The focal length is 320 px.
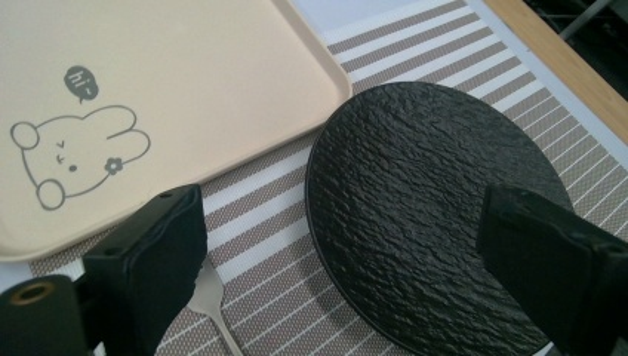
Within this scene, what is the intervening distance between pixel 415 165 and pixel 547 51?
0.268 metres

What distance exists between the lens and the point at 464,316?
206mm

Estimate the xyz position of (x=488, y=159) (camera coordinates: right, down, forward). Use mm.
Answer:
(142, -15, 262)

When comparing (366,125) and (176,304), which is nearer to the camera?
(176,304)

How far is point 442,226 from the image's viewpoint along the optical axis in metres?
0.235

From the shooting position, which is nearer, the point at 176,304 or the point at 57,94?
the point at 176,304

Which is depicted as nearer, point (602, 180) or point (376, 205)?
point (376, 205)

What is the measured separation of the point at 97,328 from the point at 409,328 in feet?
0.578

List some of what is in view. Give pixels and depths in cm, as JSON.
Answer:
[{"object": "beige tray", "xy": [184, 73], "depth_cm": 25.2}, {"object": "silver fork", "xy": [211, 295], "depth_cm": 19.3}]

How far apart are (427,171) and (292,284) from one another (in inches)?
5.26

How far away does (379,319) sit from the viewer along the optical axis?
18.8 centimetres

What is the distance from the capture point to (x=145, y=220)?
7.3 cm

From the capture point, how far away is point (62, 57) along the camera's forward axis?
0.776 feet

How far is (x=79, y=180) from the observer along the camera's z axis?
204mm

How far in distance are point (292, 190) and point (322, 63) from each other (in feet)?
0.399

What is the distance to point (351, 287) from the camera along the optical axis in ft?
0.636

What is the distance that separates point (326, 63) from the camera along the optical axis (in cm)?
27.9

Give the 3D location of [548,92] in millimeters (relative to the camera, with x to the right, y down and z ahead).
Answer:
(247, -89, 335)
